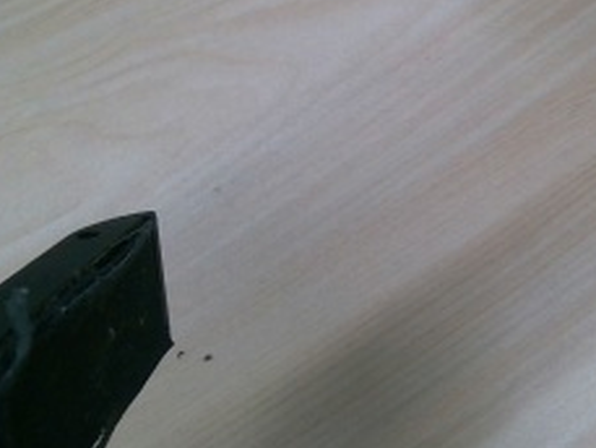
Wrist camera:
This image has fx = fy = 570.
- What's the camera depth reading for pixel (448, 214)?
- 157 mm
- Estimate, in the real 3D scene, the distance from pixel (183, 431) to pixel (506, 24).
- 150 mm
- Given pixel (113, 157) and pixel (521, 394), return the one farther from the camera.
- Pixel (113, 157)
- How far apart, point to point, are pixel (448, 214) and pixel (193, 191)?
- 73 mm
- Calculate the distance from pixel (238, 415) to pixel (113, 157).
- 80 mm
- From the camera, how far is pixel (238, 415)?
- 150 mm
- How far is pixel (183, 431) from where the picture was taken?
- 150 mm
